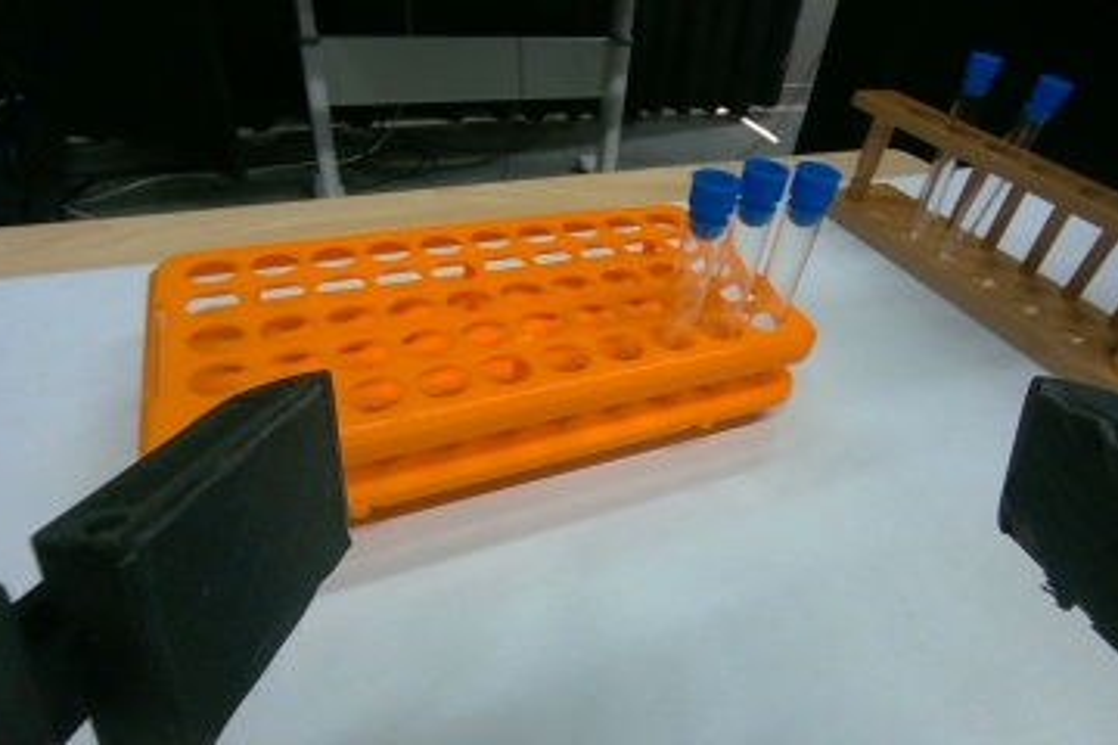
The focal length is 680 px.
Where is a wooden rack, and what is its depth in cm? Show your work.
Location: (1100, 349)
Opposite edges: (995, 330), (1067, 172)
Span in the image = √((1067 − 995)² + (330 − 172)²) = 174 px
Actual span ≈ 9.1 cm
Depth = focal length × actual span / span in the image = 680 × 9.1 / 174 = 35.6 cm
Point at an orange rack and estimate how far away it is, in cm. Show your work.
Location: (479, 327)
Opposite edges: (145, 398), (813, 329)
Span in the image = √((813 − 145)² + (398 − 329)²) = 672 px
Actual span ≈ 24.2 cm
Depth = focal length × actual span / span in the image = 680 × 24.2 / 672 = 24.5 cm
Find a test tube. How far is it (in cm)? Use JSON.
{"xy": [815, 178], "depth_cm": 23.3}
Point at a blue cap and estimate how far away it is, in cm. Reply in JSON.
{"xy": [765, 175], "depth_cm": 22.7}
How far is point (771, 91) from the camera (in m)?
2.670
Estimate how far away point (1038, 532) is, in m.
0.081
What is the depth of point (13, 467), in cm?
24.0
